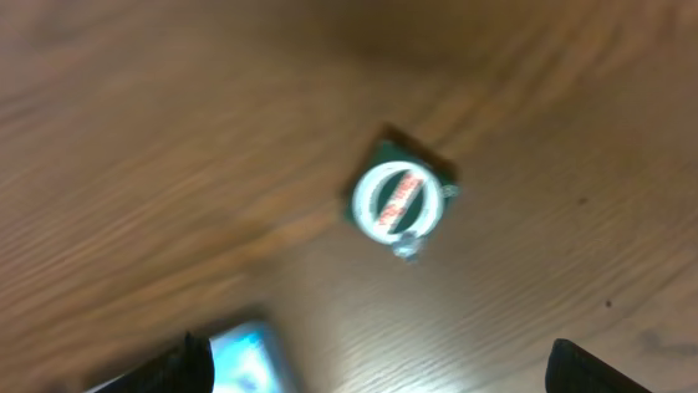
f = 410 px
* **true width of the small green Zam-Buk box (cm):** 6.3
